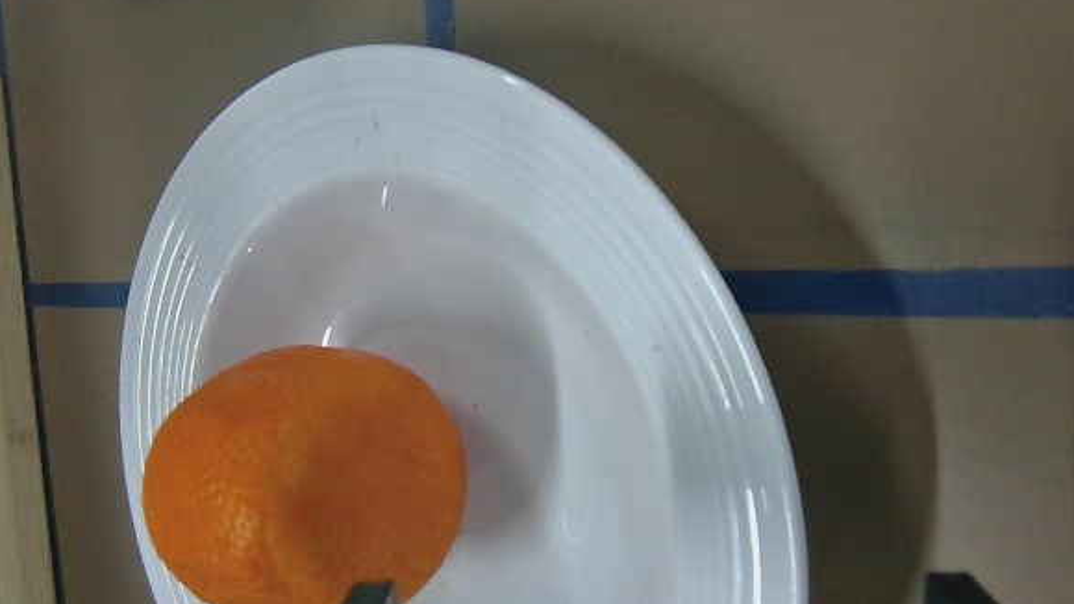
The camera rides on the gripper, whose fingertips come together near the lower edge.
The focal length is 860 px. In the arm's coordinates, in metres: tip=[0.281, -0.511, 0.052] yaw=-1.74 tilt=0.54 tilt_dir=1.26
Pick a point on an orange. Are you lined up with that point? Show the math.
Orange: at (306, 475)
Where the gripper would land: (702, 559)
Offset right in the image ≈ -0.082 m
Offset up in the image ≈ 0.015 m
Image right, in the arm's axes = (cos(yaw), sin(yaw)) = (cos(-1.74), sin(-1.74)) = (-0.168, -0.986)
Image up, in the arm's axes = (-sin(yaw), cos(yaw)) = (0.986, -0.168)
Move = offset right × image right + offset up × image up = -0.082 × (-0.168, -0.986) + 0.015 × (0.986, -0.168) = (0.029, 0.078) m
Goal = tip + move = (0.281, -0.511) + (0.029, 0.078) = (0.310, -0.433) m
Distance to move = √(0.029² + 0.078²) = 0.083 m
Lined up (within 0.02 m)? 0.083 ≥ 0.02, so no
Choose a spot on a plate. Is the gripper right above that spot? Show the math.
Plate: at (393, 201)
Where the gripper would land: (702, 559)
Offset right in the image ≈ -0.083 m
Offset up in the image ≈ 0.078 m
Image right, in the arm's axes = (cos(yaw), sin(yaw)) = (cos(-1.74), sin(-1.74)) = (-0.168, -0.986)
Image up, in the arm's axes = (-sin(yaw), cos(yaw)) = (0.986, -0.168)
Move = offset right × image right + offset up × image up = -0.083 × (-0.168, -0.986) + 0.078 × (0.986, -0.168) = (0.091, 0.069) m
Goal = tip + move = (0.281, -0.511) + (0.091, 0.069) = (0.372, -0.442) m
Distance to move = √(0.091² + 0.069²) = 0.114 m
Lined up (within 0.02 m)? 0.114 ≥ 0.02, so no
